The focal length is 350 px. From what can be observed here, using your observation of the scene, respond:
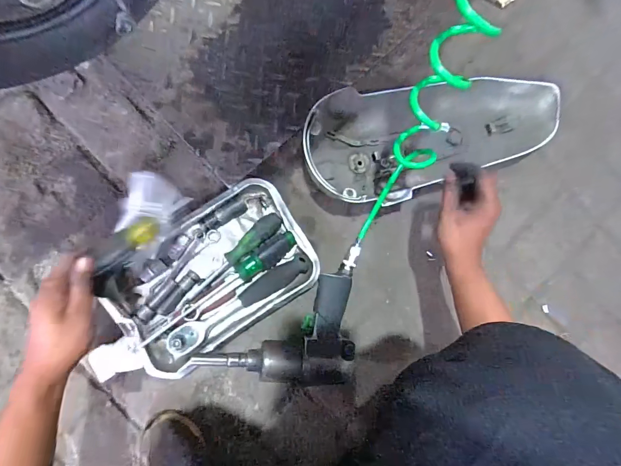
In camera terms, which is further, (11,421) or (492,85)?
(492,85)

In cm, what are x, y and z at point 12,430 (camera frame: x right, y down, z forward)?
(-28.4, 18.9, 33.7)

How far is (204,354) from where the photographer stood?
1.789ft

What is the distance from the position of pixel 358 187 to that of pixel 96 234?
0.425 meters

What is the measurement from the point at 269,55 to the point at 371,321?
0.497 m

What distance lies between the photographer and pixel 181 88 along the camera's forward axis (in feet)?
1.894

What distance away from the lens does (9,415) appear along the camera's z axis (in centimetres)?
33.8

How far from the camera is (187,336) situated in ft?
1.780

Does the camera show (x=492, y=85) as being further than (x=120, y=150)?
Yes

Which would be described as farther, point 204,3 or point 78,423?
point 204,3

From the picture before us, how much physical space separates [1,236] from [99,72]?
0.292 m

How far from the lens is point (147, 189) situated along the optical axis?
0.442 meters

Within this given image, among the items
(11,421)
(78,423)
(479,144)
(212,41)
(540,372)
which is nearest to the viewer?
(540,372)

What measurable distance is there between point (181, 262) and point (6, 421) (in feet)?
0.890

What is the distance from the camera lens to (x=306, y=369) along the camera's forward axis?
1.730 feet

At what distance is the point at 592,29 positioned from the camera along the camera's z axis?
0.671 metres

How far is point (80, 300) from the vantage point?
0.388 m

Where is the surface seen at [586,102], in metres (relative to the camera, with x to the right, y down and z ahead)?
(0.575, -0.272, 0.739)

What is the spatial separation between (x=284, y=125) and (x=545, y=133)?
1.563 ft

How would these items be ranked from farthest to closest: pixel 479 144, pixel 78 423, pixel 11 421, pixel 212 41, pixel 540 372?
pixel 479 144
pixel 212 41
pixel 78 423
pixel 11 421
pixel 540 372

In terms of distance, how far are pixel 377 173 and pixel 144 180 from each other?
38.0 centimetres

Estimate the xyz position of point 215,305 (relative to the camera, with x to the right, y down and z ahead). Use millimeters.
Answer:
(-150, 114, 559)

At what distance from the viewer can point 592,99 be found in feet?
2.408
